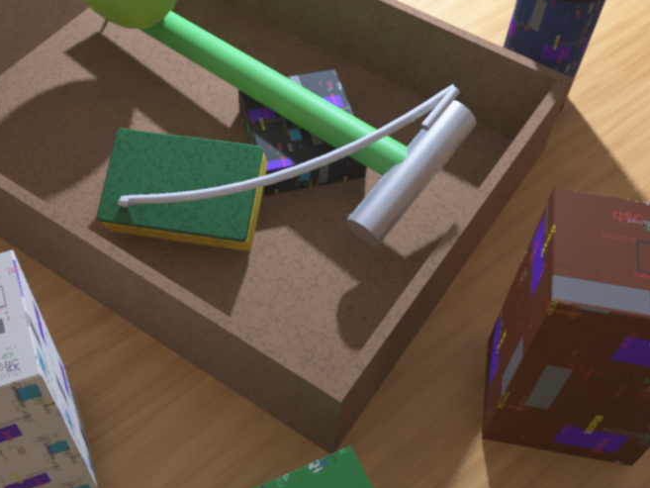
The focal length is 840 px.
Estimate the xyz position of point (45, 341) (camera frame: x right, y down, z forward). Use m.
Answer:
(-0.139, 0.048, 0.413)

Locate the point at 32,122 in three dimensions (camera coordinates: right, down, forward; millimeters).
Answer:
(-225, -94, 640)

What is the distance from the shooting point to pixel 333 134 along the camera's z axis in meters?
0.579

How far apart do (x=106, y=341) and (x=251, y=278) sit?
0.104 m

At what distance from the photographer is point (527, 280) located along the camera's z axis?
1.476 feet

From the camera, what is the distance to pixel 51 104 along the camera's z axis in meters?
0.652

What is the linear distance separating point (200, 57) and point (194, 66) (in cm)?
5.7

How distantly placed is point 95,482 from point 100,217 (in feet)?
0.583

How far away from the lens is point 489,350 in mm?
538

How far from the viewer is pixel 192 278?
0.565 m

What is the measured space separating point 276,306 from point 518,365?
7.09 inches

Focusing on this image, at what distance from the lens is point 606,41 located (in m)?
0.731

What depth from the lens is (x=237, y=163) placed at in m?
0.558

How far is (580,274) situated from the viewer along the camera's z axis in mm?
393

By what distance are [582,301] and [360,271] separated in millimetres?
212

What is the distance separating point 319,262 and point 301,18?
231 mm

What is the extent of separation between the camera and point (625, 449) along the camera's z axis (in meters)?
0.490

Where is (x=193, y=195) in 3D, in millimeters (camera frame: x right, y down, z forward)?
(-84, -31, 531)
